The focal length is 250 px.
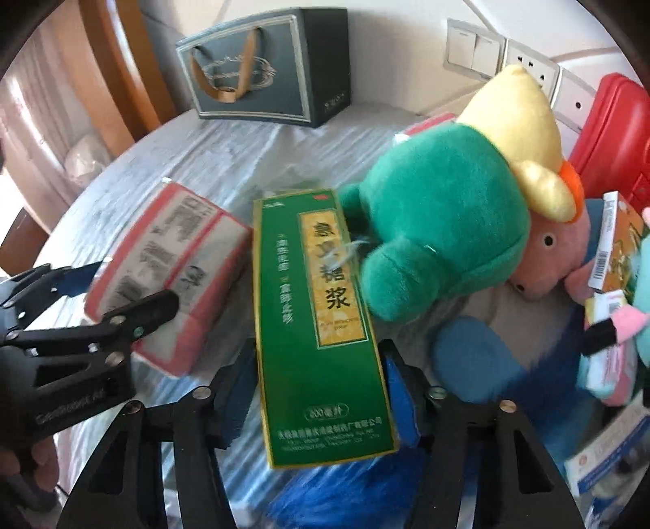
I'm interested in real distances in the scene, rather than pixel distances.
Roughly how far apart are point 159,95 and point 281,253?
0.598 metres

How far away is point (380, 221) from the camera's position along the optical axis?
127 mm

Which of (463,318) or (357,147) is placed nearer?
(463,318)

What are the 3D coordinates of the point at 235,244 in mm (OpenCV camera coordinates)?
(-52, -20, 146)

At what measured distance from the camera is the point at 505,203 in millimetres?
86

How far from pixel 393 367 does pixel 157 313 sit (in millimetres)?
113

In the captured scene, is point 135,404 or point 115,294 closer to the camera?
point 135,404

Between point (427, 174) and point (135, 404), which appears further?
point (427, 174)

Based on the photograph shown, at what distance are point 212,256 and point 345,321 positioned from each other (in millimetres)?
86

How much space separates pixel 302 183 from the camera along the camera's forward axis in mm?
226

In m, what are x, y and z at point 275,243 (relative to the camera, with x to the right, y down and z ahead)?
(-0.023, -0.017, 0.128)

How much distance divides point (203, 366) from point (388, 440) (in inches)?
4.91

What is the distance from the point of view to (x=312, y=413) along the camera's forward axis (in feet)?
0.292

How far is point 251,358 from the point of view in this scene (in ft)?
0.321

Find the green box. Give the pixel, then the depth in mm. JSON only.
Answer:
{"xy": [321, 325], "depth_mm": 107}

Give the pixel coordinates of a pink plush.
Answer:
(548, 252)

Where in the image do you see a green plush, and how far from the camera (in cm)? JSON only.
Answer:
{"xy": [442, 236], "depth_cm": 10.0}

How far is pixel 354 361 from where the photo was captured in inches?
3.88

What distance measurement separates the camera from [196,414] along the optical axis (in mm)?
65

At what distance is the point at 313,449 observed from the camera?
8.2cm
